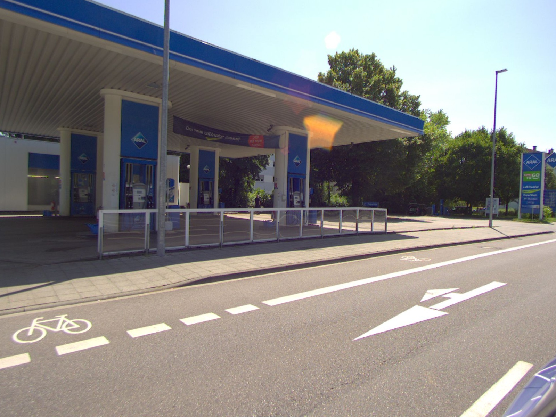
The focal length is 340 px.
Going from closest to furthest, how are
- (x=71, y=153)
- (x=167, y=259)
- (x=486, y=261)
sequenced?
(x=167, y=259)
(x=486, y=261)
(x=71, y=153)

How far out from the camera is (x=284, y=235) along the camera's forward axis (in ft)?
44.0

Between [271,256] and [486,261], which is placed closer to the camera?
[271,256]

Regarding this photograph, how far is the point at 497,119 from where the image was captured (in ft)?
77.0

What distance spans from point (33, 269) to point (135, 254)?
2079 millimetres

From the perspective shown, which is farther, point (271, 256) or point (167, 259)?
point (271, 256)

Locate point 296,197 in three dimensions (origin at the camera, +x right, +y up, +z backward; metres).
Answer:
(0.91, 0.50, -16.85)

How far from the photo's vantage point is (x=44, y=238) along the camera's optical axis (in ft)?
35.2

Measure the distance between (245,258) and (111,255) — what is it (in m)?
3.10

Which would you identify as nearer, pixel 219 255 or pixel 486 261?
pixel 219 255

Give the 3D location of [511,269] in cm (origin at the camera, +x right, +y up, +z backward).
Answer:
(559, -141, -843)

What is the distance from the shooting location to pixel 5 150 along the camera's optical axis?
2041 centimetres

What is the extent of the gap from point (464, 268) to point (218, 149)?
18.6 meters

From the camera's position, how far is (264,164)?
3930 centimetres

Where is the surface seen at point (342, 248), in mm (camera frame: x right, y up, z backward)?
(1967, -1180, -10602)

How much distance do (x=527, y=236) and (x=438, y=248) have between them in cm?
986

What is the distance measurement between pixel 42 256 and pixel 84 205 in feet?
39.7

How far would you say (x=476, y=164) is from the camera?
41.6 meters

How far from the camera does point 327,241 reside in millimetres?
11964

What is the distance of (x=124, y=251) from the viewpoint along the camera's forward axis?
28.6 ft

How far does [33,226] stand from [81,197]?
14.2ft

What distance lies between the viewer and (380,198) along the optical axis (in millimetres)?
53289

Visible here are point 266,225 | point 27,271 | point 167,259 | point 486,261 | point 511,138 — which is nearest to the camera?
point 27,271
